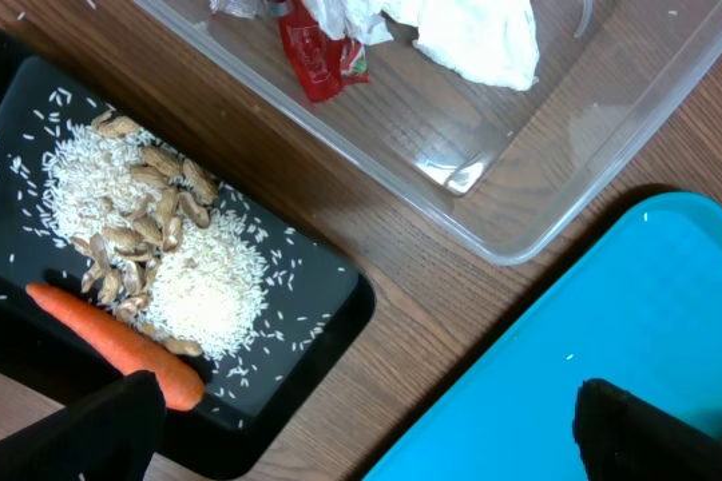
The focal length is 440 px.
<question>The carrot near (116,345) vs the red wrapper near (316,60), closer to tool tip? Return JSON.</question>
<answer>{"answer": "red wrapper"}</answer>
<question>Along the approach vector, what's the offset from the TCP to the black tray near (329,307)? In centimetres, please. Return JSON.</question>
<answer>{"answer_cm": 18.7}</answer>
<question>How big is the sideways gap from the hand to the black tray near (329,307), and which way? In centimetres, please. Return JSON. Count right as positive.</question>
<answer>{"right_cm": -2.9}</answer>
